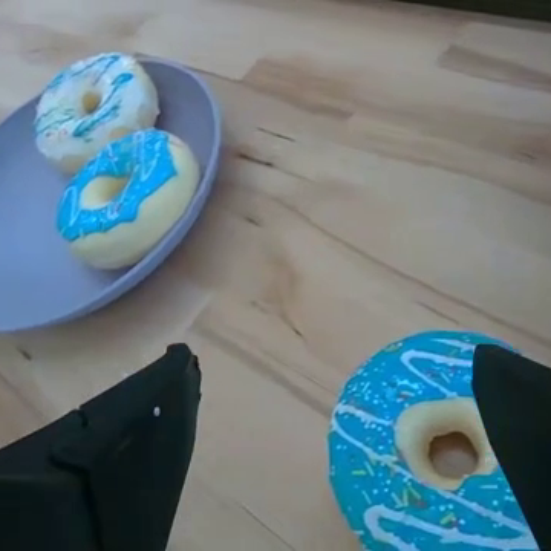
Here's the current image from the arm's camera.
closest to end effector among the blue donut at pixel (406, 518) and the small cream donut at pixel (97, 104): The blue donut.
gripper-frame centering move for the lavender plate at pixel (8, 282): Left by 173 millimetres, then down by 45 millimetres.
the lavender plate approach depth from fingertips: 171 millimetres.
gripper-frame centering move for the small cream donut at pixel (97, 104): Left by 129 millimetres, then up by 50 millimetres.
